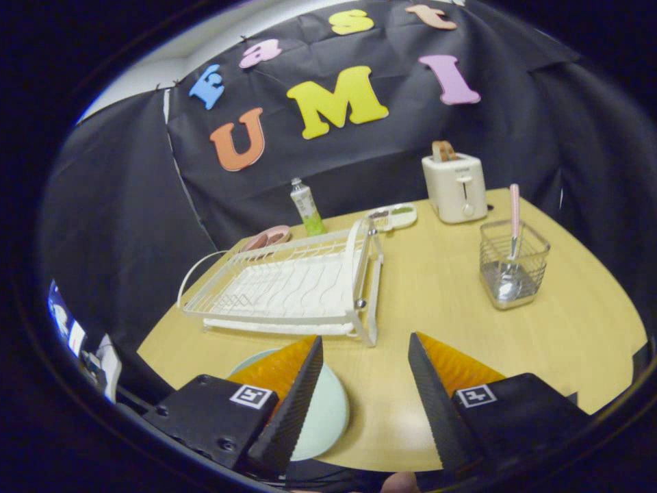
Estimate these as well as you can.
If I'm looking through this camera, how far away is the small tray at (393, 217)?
Around 60.7 cm
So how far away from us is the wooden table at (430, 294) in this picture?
Around 29.5 cm
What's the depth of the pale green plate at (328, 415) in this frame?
Around 16.2 cm
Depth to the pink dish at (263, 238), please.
Around 80.6 cm
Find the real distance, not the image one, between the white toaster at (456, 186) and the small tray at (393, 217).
Around 22.3 cm
